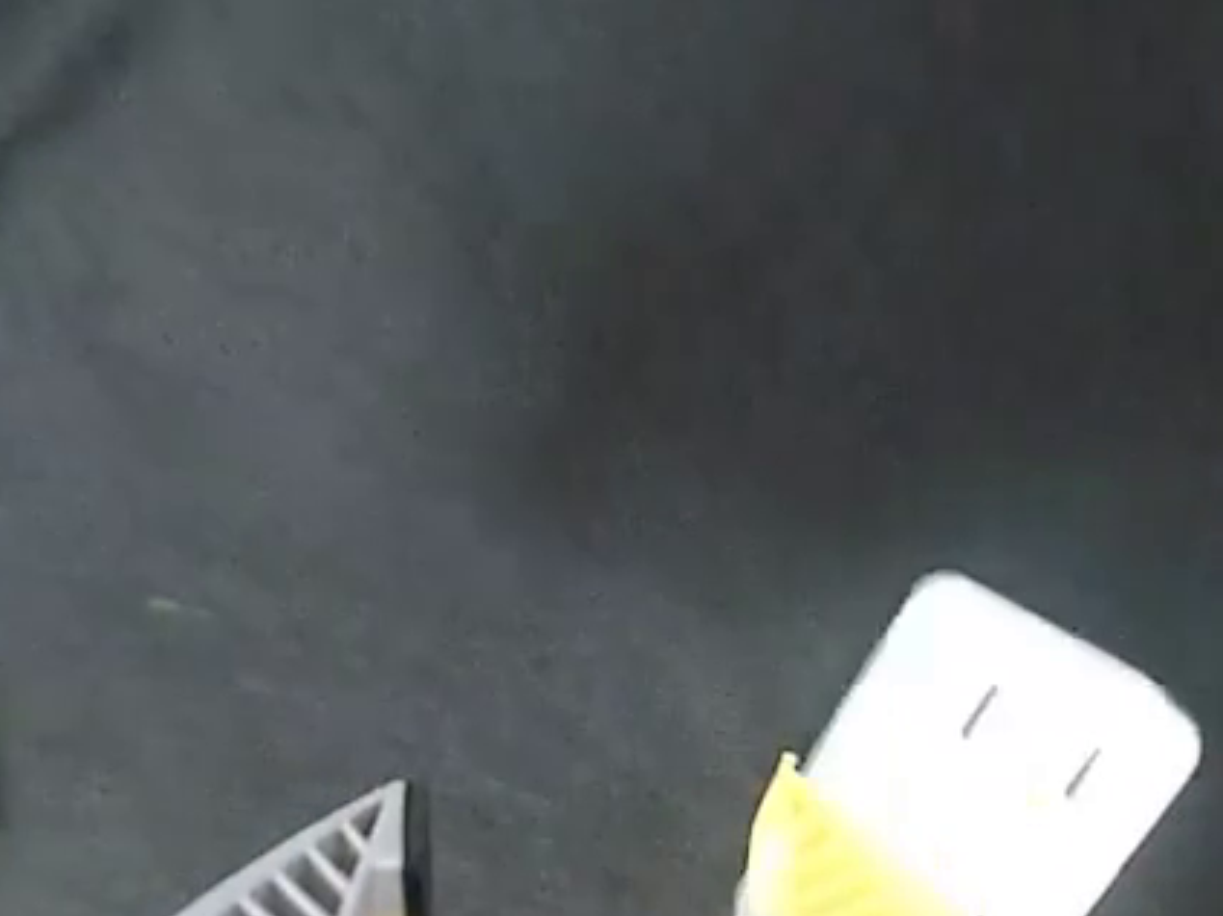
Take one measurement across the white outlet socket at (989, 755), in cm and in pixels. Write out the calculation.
Physical span ≈ 3.4 cm
Opposite edges: (864, 661), (1128, 859)
Apparent span = sqrt((1128 - 864)^2 + (859 - 661)^2) = 330 px
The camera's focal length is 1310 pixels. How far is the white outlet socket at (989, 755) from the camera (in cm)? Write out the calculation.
Depth = focal length * physical span / apparent span = 1310 * 3.4 / 330 = 13.5 cm
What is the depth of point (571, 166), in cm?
14.4
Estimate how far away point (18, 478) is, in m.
0.161
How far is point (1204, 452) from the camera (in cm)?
14.0
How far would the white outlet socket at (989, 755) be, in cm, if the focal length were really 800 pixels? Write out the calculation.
Depth = focal length * physical span / apparent span = 800 * 3.4 / 330 = 8.2 cm
